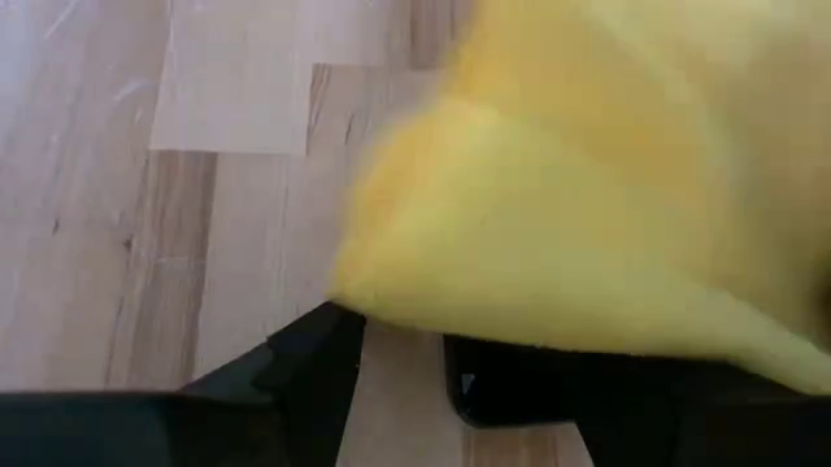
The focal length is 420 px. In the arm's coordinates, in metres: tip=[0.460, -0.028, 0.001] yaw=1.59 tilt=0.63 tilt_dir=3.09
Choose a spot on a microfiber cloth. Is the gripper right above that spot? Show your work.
Microfiber cloth: at (584, 221)
Going straight down, the gripper lands at: (458, 310)
Error right in the picture ≈ 0.022 m
Error up in the picture ≈ 0.015 m
Picture right, in the arm's axes = (cos(yaw), sin(yaw)) = (cos(1.59), sin(1.59)) = (-0.019, 1.000)
Picture up, in the arm's axes = (-sin(yaw), cos(yaw)) = (-1.000, -0.019)
Move = error right × picture right + error up × picture up = 0.022 × (-0.019, 1.000) + 0.015 × (-1.000, -0.019) = (-0.015, 0.022) m
New position = tip + move = (0.460, -0.028) + (-0.015, 0.022) = (0.445, -0.006) m
Length of the move = √((-0.015)² + 0.022²) = 0.027 m
Lined up (within 0.02 m)? 0.027 ≥ 0.02, so no
